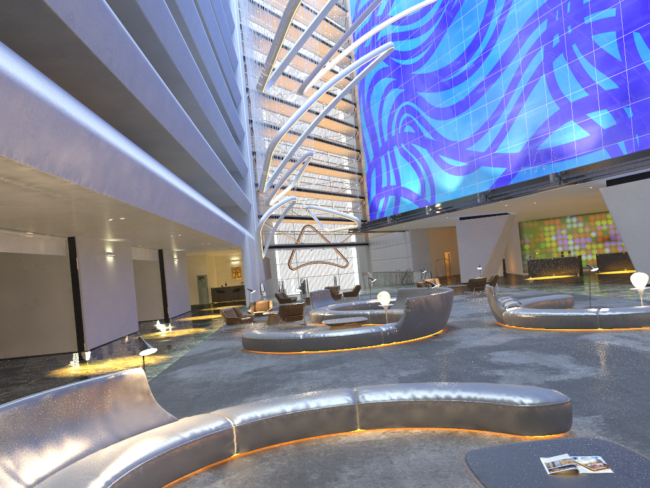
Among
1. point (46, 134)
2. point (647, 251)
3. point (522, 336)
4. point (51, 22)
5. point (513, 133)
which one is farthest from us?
point (513, 133)

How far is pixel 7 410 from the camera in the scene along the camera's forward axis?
447cm

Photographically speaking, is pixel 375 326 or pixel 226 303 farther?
pixel 226 303

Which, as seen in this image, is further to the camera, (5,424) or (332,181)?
(332,181)

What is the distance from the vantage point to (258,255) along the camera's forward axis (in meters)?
41.6

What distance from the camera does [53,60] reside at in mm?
11938

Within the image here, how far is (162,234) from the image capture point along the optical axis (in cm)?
1909

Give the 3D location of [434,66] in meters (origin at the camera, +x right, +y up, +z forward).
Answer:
(6.42, 11.53, 32.99)

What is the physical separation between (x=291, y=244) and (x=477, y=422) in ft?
144

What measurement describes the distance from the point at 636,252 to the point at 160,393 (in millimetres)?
19310

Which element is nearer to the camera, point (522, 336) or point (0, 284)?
point (522, 336)

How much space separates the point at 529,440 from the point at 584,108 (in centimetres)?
2108

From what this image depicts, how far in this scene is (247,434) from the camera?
18.7 feet

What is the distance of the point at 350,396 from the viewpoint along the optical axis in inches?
243

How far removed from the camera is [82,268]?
16992 mm

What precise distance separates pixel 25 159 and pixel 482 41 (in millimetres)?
26619

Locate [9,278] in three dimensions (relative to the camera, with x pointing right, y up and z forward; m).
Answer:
(-9.37, -0.46, 16.69)

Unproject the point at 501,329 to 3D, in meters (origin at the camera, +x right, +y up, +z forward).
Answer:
(4.13, -1.55, 13.15)

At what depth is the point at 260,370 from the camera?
34.9 ft

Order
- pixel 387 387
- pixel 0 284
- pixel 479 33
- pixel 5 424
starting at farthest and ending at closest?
pixel 479 33 → pixel 0 284 → pixel 387 387 → pixel 5 424

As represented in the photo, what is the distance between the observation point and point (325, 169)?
183 ft

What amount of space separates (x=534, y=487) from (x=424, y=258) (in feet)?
148

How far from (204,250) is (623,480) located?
30.6 m
